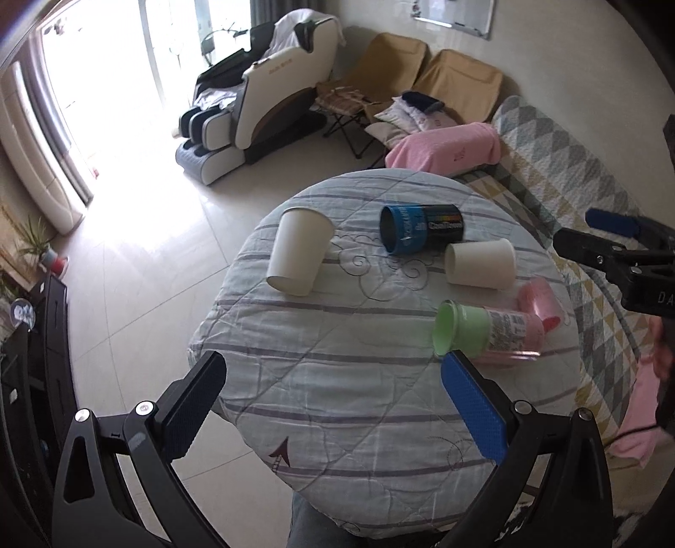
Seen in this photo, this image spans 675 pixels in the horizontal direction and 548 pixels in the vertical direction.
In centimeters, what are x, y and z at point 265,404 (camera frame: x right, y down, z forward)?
(-7.0, 13.4, 24.6)

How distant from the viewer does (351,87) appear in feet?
5.16

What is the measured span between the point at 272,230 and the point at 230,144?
1.41 meters

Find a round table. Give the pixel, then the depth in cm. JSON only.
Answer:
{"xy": [337, 404], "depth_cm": 24.7}

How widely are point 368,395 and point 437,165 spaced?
86.5 cm

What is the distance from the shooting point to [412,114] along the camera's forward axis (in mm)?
1133

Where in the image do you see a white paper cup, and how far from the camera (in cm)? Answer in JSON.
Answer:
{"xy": [299, 251], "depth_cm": 28.4}

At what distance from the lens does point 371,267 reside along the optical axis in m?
0.34

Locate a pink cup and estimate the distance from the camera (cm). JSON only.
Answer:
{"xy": [542, 301], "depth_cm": 25.9}

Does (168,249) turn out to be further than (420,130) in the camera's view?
Yes

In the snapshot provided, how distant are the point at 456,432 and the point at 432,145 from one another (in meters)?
0.89

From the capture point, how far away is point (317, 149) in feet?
5.63

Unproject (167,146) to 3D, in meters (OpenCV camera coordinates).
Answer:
(-1.503, -1.199, 1.815)

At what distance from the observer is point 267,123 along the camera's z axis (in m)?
1.41

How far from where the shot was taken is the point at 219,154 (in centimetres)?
138.6

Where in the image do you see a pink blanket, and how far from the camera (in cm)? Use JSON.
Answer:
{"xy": [443, 149], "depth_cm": 81.4}

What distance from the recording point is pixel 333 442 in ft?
0.74

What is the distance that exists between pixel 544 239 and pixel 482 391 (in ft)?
4.02

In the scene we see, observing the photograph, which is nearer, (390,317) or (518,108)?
(390,317)

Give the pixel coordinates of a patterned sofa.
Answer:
(569, 168)

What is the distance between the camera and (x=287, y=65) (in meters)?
1.18

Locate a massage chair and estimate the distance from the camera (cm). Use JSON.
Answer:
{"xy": [261, 97], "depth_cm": 122.6}

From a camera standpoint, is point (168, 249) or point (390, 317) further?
point (168, 249)
